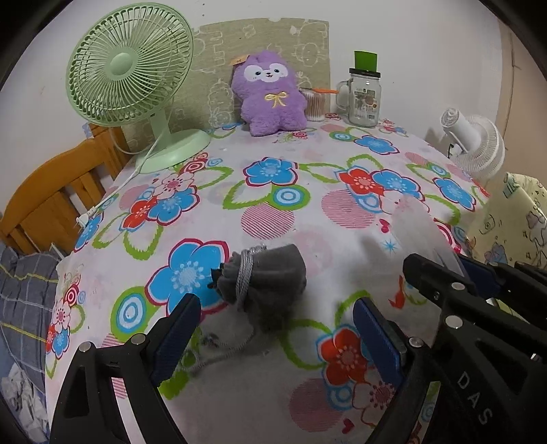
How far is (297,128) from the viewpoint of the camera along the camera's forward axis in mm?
381

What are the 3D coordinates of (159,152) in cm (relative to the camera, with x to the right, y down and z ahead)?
(-22.4, -16.6, 33.8)

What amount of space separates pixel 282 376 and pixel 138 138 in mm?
593

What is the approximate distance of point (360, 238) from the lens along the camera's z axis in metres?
0.187

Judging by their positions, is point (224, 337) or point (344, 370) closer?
point (344, 370)

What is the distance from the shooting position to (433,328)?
0.119 m

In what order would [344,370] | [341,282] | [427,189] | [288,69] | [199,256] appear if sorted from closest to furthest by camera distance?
[344,370], [341,282], [199,256], [427,189], [288,69]

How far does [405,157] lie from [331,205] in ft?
0.706

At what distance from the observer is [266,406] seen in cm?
10.1

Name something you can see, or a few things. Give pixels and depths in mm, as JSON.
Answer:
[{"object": "counter", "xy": [274, 212], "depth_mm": 219}, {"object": "purple plush", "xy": [270, 92], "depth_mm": 334}, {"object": "grey pouch", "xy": [265, 278], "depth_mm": 128}]

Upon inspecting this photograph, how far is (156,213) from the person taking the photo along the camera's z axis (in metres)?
0.238

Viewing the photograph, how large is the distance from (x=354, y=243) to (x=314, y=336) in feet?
0.304

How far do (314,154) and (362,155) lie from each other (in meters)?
0.081

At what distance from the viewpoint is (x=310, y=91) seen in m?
0.390

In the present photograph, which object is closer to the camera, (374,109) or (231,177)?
(231,177)

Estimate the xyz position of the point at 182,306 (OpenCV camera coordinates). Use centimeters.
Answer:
(-4.7, 3.4, 9.5)

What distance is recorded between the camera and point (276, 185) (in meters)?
0.253

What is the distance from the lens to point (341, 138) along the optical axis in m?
0.350
